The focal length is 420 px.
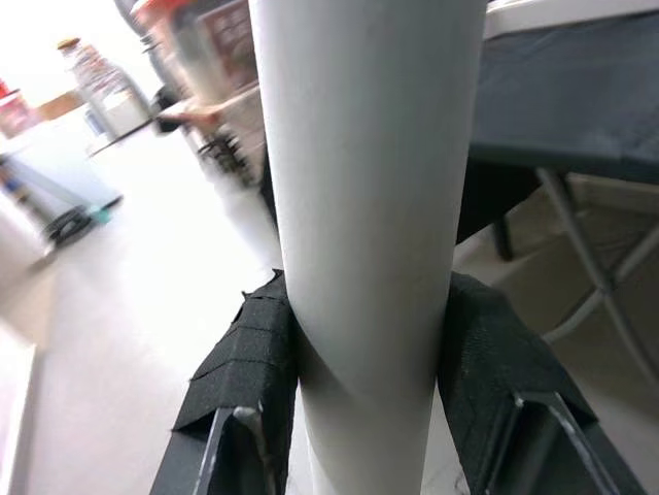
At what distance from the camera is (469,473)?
7.2 centimetres

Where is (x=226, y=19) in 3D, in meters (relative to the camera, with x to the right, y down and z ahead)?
(-0.266, -0.555, 1.028)

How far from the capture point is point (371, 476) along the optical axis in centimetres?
9.7

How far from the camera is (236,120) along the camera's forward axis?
3.527 ft

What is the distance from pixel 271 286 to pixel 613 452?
2.51 inches

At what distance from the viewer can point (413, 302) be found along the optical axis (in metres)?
0.073

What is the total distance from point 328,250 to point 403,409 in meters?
0.041

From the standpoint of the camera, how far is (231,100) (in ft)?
3.546

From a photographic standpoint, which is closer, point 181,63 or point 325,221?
point 325,221

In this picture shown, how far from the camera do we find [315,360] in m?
0.082

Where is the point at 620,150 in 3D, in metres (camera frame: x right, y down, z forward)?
(0.191, -0.064, 0.282)

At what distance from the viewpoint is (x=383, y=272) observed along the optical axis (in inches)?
2.70

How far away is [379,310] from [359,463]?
0.144 ft

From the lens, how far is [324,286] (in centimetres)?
7.2

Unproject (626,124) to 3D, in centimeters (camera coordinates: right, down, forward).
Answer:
(21.0, -8.8, 30.3)

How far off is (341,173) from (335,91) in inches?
0.45

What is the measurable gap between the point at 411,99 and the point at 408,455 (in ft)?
0.259

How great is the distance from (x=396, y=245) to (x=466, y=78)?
0.087 ft

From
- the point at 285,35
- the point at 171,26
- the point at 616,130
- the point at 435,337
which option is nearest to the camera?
the point at 285,35

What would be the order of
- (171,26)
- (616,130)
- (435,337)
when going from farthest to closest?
(171,26) > (616,130) > (435,337)

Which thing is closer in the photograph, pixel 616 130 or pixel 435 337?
pixel 435 337

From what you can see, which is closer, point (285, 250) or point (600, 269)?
point (285, 250)

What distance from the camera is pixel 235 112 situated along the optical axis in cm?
107.0
